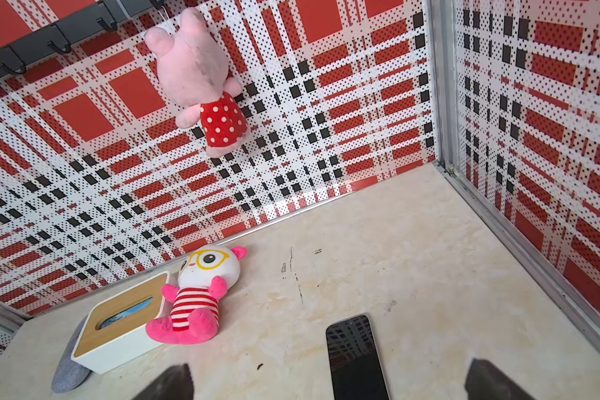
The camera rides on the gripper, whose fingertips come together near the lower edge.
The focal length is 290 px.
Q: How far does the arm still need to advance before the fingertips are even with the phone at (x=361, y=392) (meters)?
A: Still 0.183m.
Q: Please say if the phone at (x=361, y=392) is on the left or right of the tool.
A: Easy: right.
